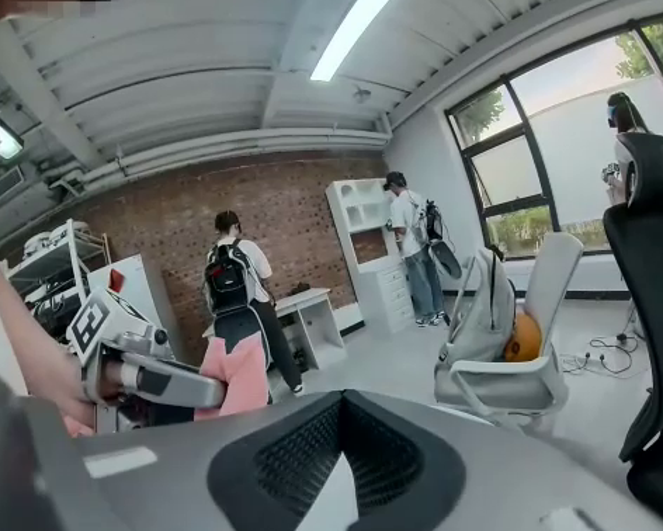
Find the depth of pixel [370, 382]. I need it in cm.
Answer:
~154.4 centimetres
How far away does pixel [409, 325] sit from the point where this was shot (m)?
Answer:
~2.360 metres
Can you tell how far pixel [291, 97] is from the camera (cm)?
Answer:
~202.3 centimetres
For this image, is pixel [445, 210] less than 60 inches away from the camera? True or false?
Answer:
false
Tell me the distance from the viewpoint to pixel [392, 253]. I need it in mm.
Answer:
~3000 millimetres
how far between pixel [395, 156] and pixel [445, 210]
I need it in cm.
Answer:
~124.4 centimetres
